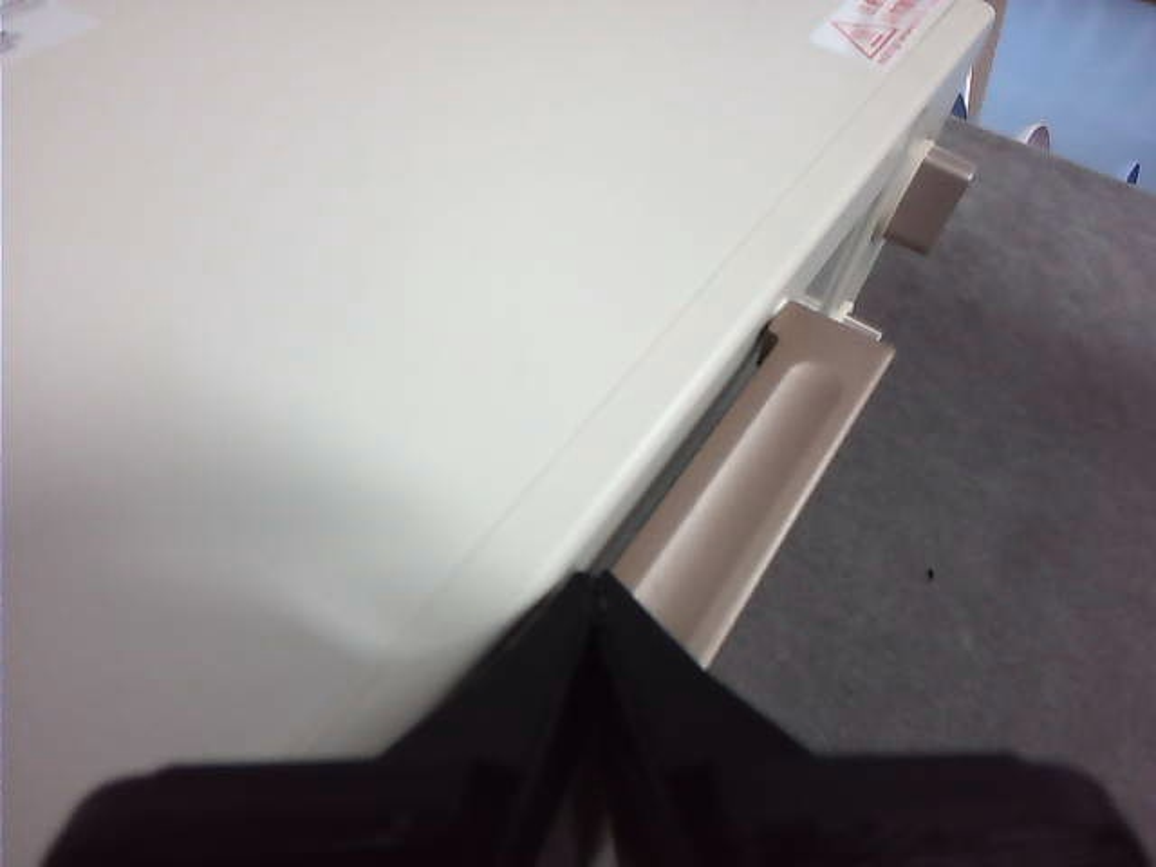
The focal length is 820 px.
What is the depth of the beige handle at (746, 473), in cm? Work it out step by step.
True size ≈ 2.2 cm
Opposite edges: (702, 445), (801, 508)
Size in pixels = √((801 − 702)² + (508 − 445)²) = 117 px
Distance from the camera = focal length × true size ÷ size in pixels = 820 × 2.2 ÷ 117 = 15.4 cm
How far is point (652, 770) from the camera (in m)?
0.077
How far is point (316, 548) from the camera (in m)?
0.130
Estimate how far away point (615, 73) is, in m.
0.201
